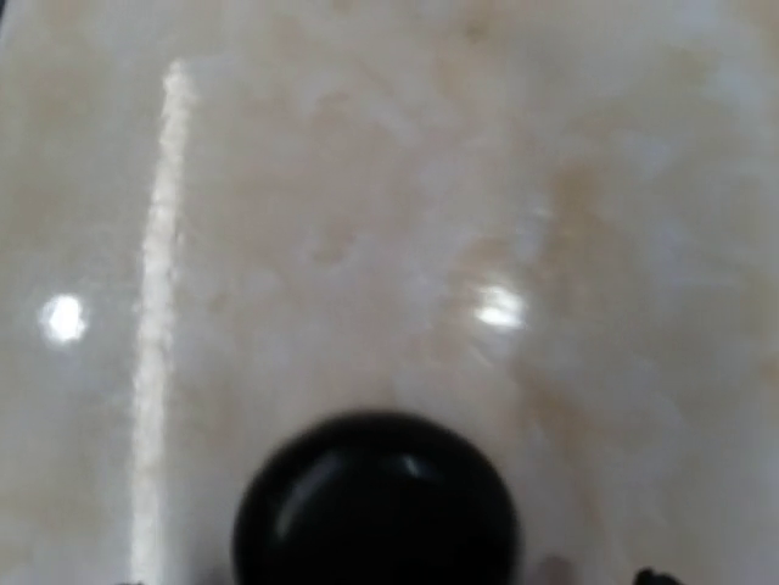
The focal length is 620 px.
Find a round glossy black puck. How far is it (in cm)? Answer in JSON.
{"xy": [377, 499], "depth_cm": 10.0}
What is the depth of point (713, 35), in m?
0.130
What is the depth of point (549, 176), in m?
0.124
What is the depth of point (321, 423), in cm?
11.3
